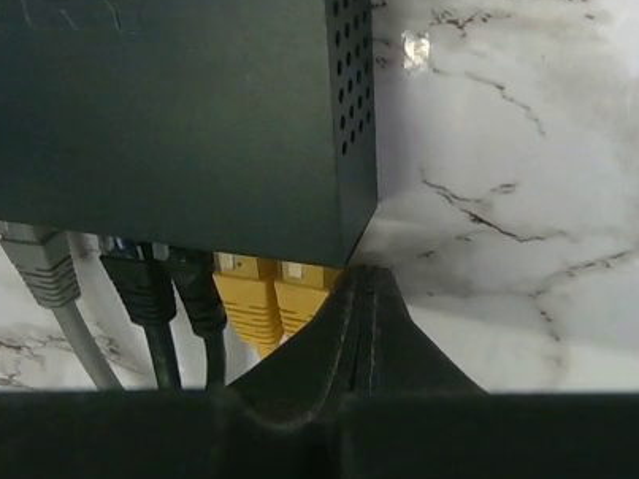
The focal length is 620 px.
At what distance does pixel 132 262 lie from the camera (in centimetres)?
14.8

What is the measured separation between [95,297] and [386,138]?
108 mm

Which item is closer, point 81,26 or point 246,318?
point 81,26

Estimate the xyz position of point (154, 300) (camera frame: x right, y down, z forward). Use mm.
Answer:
(-39, 14, 155)

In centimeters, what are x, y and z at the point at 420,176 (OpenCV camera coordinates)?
(2.2, -1.3, 13.2)

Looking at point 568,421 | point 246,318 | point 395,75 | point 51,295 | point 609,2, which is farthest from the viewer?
point 51,295

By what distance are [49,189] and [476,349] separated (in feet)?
0.341

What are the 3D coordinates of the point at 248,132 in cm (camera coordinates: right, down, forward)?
(-1.3, -1.9, 11.3)

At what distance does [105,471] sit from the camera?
3.4cm

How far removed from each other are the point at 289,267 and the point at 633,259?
7.4cm

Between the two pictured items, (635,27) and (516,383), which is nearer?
(635,27)

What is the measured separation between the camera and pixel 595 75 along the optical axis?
10.7 cm

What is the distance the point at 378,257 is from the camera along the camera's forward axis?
0.485 feet

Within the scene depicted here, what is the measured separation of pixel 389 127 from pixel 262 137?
0.097 feet

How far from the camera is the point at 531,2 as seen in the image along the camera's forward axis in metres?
0.104

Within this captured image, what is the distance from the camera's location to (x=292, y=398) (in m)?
0.077

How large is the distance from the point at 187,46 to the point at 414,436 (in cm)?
9.1

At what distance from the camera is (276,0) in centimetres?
9.7

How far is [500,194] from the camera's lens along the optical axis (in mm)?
127

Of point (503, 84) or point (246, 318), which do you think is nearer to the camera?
point (503, 84)

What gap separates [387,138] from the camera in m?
0.129

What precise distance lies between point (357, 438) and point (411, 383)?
50 mm

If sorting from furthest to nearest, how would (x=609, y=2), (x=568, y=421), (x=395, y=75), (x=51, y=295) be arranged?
1. (x=51, y=295)
2. (x=395, y=75)
3. (x=609, y=2)
4. (x=568, y=421)
